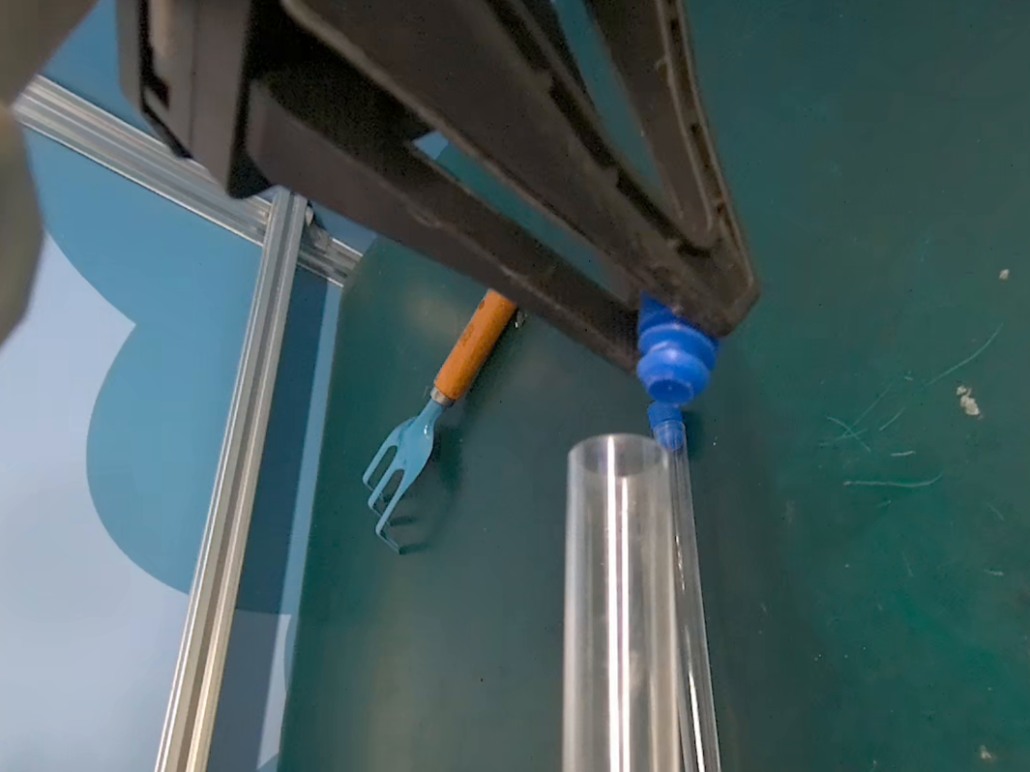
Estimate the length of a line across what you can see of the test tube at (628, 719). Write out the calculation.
Actual size: about 1.5 cm
Edges: (563, 719), (677, 719)
Size in pixels = 677 - 563 = 114 px
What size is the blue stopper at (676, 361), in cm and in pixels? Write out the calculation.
Actual size: about 1.4 cm
Edges: (673, 406), (679, 317)
Size in pixels = sqrt((679 - 673)^2 + (406 - 317)^2) = 89 px
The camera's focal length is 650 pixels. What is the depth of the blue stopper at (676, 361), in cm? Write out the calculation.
Distance from the camera = focal length * actual size / size in pixels = 650 * 1.4 / 89 = 10.2 cm
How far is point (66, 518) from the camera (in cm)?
51.0
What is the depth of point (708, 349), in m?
0.108
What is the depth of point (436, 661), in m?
0.398
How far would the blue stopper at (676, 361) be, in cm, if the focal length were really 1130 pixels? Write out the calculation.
Distance from the camera = focal length * actual size / size in pixels = 1130 * 1.4 / 89 = 17.8 cm
